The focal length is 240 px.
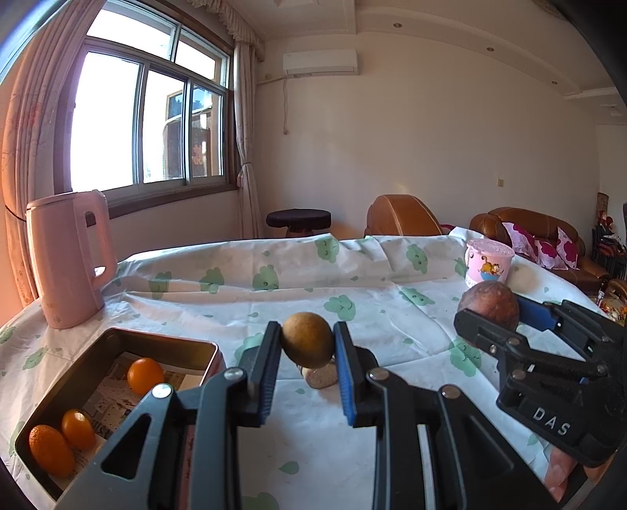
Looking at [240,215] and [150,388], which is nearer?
[150,388]

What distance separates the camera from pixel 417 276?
410 millimetres

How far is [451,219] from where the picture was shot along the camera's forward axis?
2.26 metres

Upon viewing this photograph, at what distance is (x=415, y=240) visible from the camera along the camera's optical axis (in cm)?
45.7

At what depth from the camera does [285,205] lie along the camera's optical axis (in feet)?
8.29

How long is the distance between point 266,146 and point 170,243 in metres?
1.55

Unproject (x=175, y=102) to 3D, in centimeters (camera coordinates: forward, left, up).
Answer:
(129.3, 99.7, 126.7)

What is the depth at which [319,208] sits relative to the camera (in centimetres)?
249.1

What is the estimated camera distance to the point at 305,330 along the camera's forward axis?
4.17 inches

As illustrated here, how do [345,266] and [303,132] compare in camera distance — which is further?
[303,132]

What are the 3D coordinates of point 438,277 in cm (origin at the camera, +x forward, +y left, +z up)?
(41.5, -25.6, -1.6)

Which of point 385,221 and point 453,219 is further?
point 453,219

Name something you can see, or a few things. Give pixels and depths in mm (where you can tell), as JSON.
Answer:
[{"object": "small yellow-brown round fruit", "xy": [308, 339], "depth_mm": 104}, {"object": "pink kettle", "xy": [68, 259]}, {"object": "metal tin", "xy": [117, 345], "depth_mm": 200}, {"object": "dark stool", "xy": [298, 220], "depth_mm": 2018}]

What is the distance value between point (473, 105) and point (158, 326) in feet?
10.41

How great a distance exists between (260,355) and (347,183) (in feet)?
8.16

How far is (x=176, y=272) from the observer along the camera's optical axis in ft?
1.24

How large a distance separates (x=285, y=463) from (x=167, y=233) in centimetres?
158.1

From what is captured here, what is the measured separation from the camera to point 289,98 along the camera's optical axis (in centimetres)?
211.1
